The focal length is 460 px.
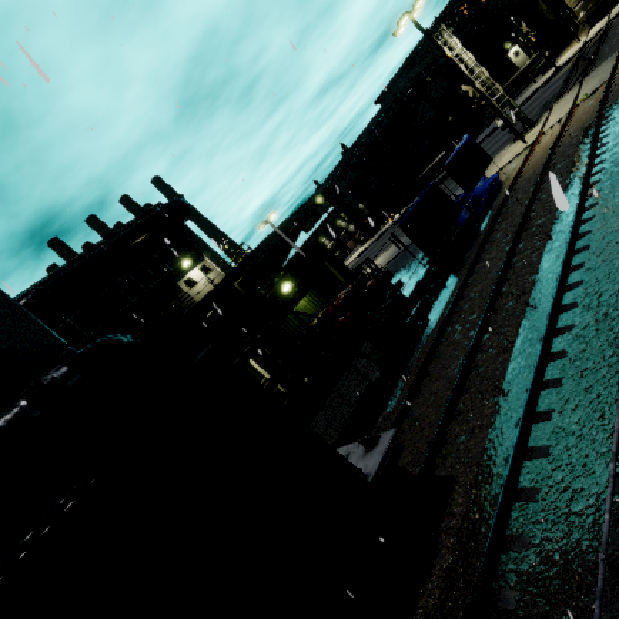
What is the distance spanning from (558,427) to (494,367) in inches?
128

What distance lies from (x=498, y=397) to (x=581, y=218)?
6139 mm

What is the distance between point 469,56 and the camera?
27.1 metres

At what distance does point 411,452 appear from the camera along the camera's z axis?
33.9 ft

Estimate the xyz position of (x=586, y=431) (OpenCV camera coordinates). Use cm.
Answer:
(416, 183, 644)

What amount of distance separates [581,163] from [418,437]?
12.0 metres

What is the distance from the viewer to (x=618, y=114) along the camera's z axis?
16129mm

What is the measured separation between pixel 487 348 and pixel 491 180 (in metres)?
18.4

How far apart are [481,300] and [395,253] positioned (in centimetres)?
2301

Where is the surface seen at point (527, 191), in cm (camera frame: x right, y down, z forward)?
(915, -488, 1843)

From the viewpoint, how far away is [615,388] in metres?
6.58

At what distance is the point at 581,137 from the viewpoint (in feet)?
60.0

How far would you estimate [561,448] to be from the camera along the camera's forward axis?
6.62m

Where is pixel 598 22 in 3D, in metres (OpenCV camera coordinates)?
(27.21, -26.85, 41.23)

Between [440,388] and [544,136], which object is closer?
[440,388]

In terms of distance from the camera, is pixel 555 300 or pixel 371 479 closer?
pixel 371 479

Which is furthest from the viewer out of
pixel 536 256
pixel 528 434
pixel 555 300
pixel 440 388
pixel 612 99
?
pixel 612 99

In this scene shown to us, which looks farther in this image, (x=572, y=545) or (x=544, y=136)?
(x=544, y=136)

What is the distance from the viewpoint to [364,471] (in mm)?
7995

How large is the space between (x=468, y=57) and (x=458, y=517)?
92.2 feet

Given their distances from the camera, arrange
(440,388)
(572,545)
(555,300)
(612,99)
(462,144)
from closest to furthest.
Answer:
(572,545) → (555,300) → (440,388) → (612,99) → (462,144)

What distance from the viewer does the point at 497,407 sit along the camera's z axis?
904 cm

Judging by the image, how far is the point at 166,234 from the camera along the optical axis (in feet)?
106
